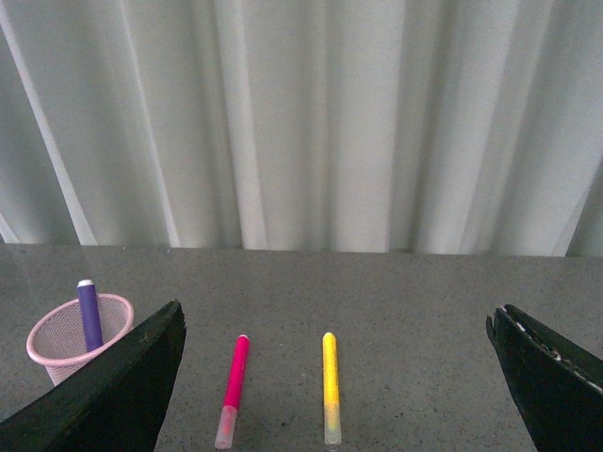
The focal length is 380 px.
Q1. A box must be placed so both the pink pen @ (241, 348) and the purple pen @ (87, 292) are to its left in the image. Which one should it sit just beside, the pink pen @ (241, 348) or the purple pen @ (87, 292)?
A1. The pink pen

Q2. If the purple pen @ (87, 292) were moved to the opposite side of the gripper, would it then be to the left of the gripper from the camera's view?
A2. No

